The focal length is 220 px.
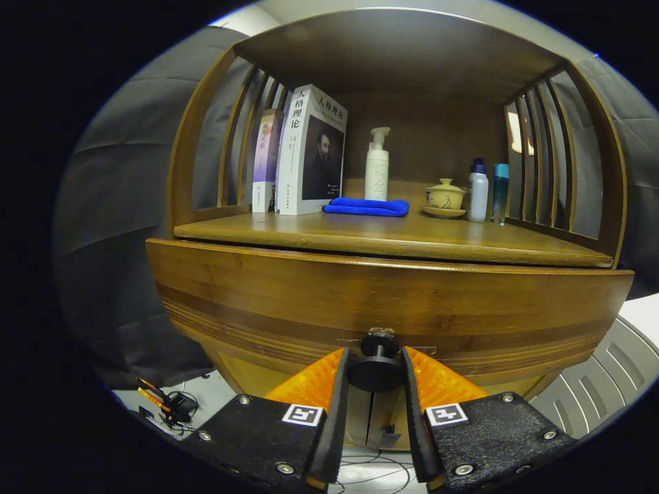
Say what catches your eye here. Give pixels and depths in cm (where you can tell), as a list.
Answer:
- small lidded cup [443,197]: 34.6 cm
- countertop [396,237]
- white pump bottle [377,167]: 38.6 cm
- folded blue cloth [367,206]: 36.5 cm

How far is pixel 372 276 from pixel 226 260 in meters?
0.118

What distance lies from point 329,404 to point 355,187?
50.8 cm

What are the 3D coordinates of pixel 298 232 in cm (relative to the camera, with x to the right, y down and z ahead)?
(-2.6, -1.4, 18.9)

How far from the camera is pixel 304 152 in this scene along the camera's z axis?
12.80 inches

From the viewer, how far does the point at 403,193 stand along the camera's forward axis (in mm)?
489

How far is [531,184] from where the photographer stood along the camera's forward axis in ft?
0.923

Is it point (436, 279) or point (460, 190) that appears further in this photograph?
point (460, 190)

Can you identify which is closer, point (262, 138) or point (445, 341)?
point (445, 341)

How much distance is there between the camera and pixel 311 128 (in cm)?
32.4

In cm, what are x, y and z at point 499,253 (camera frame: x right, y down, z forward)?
(12.4, 0.4, 13.2)

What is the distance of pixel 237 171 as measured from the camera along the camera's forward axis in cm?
35.8

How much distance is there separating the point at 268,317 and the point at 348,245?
0.092 m

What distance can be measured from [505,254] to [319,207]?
1.041 feet

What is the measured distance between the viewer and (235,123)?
302 mm

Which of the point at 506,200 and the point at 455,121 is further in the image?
the point at 455,121

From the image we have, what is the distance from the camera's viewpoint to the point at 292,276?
0.156m

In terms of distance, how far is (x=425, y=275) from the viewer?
0.420 ft
